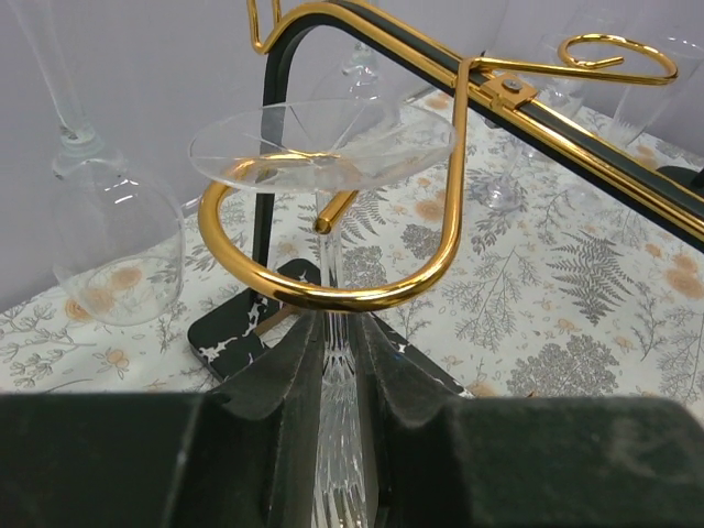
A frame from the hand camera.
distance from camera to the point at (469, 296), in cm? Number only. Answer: 45.5
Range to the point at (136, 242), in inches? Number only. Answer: 9.8
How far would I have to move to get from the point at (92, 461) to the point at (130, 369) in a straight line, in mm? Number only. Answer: 367
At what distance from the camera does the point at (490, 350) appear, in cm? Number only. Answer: 41.2
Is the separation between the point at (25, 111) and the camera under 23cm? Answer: no
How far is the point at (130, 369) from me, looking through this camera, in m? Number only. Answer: 0.354
